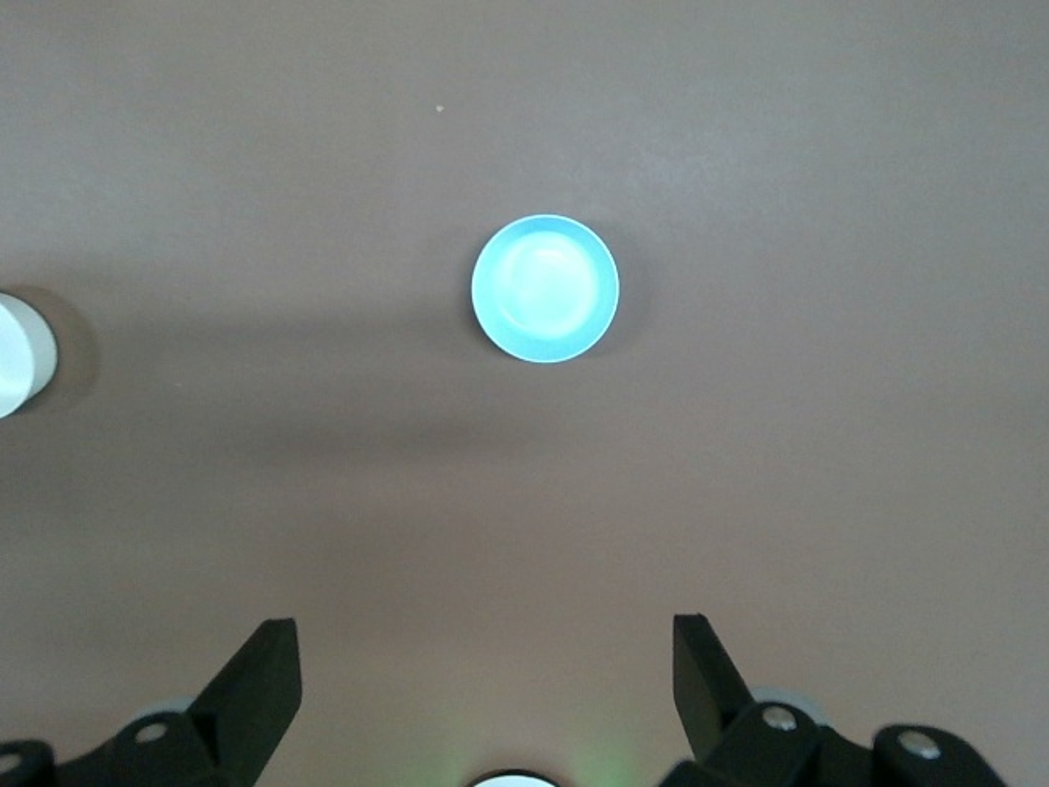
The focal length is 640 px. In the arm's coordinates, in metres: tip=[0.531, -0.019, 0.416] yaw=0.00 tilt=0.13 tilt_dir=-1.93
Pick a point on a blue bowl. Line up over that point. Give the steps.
Blue bowl: at (544, 274)
Going straight down, the gripper lands at: (531, 359)
Offset right in the picture: about 0.012 m
Offset up in the picture: about 0.069 m
Picture right, in the arm's axes = (cos(yaw), sin(yaw)) = (cos(0.00), sin(0.00)) = (1.000, 0.000)
Picture up, in the arm's axes = (-sin(yaw), cos(yaw)) = (0.000, 1.000)
Move = offset right * picture right + offset up * picture up = 0.012 * (1.000, 0.000) + 0.069 * (0.000, 1.000) = (0.012, 0.069) m
New position = tip + move = (0.531, -0.019) + (0.012, 0.069) = (0.543, 0.050) m
Length of the move = sqrt(0.012^2 + 0.069^2) = 0.070 m
Lined up before moving (within 0.02 m)? 0.070 >= 0.02, so no
